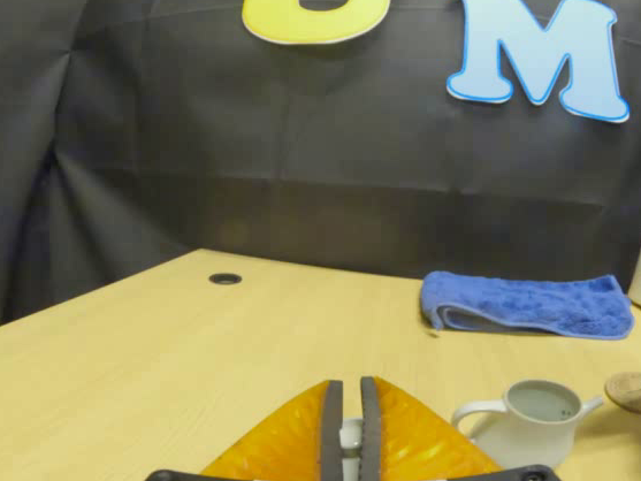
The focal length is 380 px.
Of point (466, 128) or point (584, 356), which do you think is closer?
point (584, 356)

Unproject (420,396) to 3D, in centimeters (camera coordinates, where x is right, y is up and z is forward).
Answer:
(9.8, -18.2, 34.0)

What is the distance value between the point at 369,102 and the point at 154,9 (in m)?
0.62

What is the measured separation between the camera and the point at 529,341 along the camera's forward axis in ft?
1.51

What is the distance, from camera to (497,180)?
68.0cm

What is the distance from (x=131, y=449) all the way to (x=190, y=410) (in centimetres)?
7.8

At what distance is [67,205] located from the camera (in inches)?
33.60

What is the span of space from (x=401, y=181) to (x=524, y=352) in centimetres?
44.4

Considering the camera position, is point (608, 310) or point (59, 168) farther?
point (59, 168)

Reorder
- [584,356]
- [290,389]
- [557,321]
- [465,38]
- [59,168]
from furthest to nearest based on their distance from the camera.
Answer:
[59,168]
[465,38]
[557,321]
[584,356]
[290,389]

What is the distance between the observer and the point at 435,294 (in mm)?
586

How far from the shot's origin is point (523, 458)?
0.626 ft

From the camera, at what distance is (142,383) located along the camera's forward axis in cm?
31.8

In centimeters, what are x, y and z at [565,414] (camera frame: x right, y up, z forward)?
(17.6, -15.1, 20.2)

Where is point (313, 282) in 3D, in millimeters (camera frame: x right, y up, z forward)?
(-14, -93, 720)

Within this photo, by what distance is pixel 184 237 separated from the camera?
876 mm

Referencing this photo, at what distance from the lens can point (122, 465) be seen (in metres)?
0.20

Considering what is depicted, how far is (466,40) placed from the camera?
2.059ft

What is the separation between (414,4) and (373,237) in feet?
1.96

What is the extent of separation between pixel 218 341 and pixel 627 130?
0.91 metres

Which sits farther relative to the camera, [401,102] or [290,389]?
[401,102]

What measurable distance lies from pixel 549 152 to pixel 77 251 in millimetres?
1206

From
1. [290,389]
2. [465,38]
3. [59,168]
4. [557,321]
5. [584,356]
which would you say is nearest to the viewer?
[290,389]
